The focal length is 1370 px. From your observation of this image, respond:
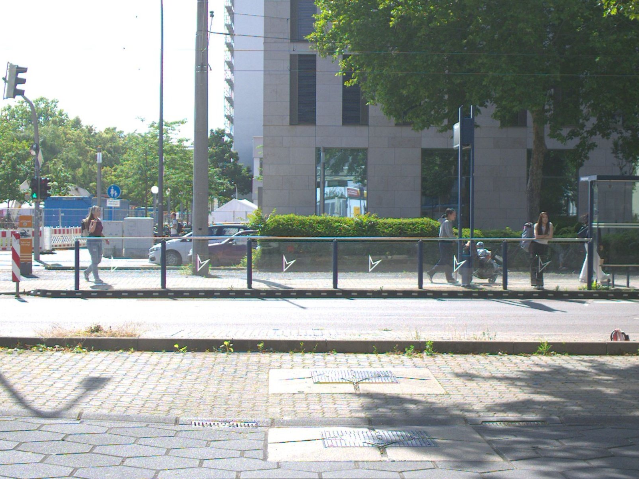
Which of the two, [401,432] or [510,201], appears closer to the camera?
[401,432]

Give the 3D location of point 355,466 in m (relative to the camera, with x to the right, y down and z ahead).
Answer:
(0.23, 1.47, 8.95)

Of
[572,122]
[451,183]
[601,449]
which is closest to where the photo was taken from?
[601,449]

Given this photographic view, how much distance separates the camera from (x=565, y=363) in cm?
1414

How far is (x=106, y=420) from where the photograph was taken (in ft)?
34.7

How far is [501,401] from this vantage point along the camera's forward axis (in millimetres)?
11792

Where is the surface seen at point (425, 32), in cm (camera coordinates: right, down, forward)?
(401, -778, 5180)

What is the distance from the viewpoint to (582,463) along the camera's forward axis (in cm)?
894

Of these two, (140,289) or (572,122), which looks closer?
(140,289)

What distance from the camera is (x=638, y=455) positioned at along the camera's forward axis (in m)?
9.33

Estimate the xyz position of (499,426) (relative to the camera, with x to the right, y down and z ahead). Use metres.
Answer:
(1.41, 1.45, 10.69)

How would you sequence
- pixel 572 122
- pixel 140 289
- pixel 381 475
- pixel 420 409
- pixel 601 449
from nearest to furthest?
pixel 381 475
pixel 601 449
pixel 420 409
pixel 140 289
pixel 572 122

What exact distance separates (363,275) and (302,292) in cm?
671

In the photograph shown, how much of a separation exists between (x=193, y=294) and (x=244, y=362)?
14.3 metres

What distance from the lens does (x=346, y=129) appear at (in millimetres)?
65011

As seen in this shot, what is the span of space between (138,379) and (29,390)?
1169 mm

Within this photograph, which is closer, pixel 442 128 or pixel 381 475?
pixel 381 475

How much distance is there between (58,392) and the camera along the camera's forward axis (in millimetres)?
11780

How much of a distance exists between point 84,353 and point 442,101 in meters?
39.5

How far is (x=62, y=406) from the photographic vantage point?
36.6 ft

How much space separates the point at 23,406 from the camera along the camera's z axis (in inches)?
431

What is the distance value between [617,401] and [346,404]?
2326mm

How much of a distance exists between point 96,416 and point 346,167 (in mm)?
54881
